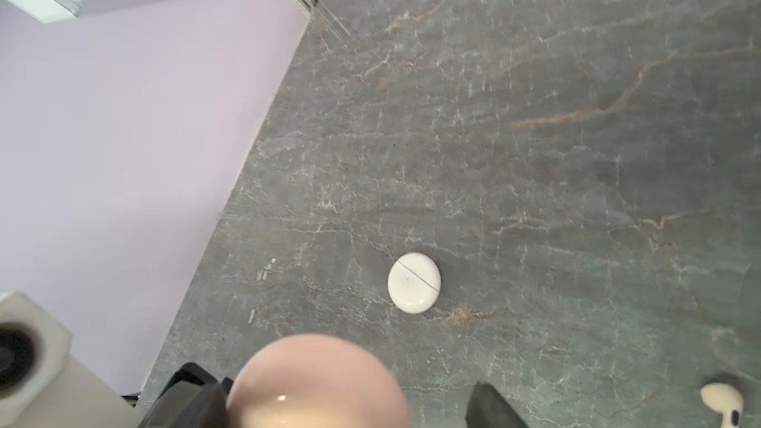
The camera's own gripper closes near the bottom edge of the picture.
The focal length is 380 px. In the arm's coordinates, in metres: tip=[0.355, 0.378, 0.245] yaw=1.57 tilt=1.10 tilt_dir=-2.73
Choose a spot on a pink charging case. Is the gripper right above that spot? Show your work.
Pink charging case: pixel (321, 426)
Going straight down, the gripper lands at: (341, 406)
Offset right in the picture ≈ -0.001 m
Offset up in the picture ≈ -0.004 m
Picture right, in the arm's axes = (cos(yaw), sin(yaw)) = (cos(1.57), sin(1.57)) = (0.001, 1.000)
Picture up, in the arm's axes = (-sin(yaw), cos(yaw)) = (-1.000, 0.001)
Move = offset right · picture right + offset up · picture up = -0.001 · (0.001, 1.000) + (-0.004) · (-1.000, 0.001) = (0.004, -0.001) m
Goal = tip + move = (0.355, 0.378) + (0.004, -0.001) = (0.359, 0.377) m
Length of the move = √(0.004² + (-0.001)²) = 0.004 m
Lined up (within 0.02 m)? 0.004 < 0.02, so yes
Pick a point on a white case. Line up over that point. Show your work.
White case: pixel (413, 282)
Going straight down, the gripper lands at: (341, 406)
Offset right in the picture ≈ -0.089 m (as if seen from straight overhead; perspective puts the point's pixel right of the landing spot)
Offset up in the picture ≈ 0.090 m
Picture right, in the arm's axes = (cos(yaw), sin(yaw)) = (cos(1.57), sin(1.57)) = (0.001, 1.000)
Picture up, in the arm's axes = (-sin(yaw), cos(yaw)) = (-1.000, 0.001)
Move = offset right · picture right + offset up · picture up = -0.089 · (0.001, 1.000) + 0.090 · (-1.000, 0.001) = (-0.090, -0.089) m
Goal = tip + move = (0.355, 0.378) + (-0.090, -0.089) = (0.265, 0.289) m
Length of the move = √((-0.090)² + (-0.089)²) = 0.127 m
Lined up before the move (within 0.02 m)? 0.127 ≥ 0.02, so no
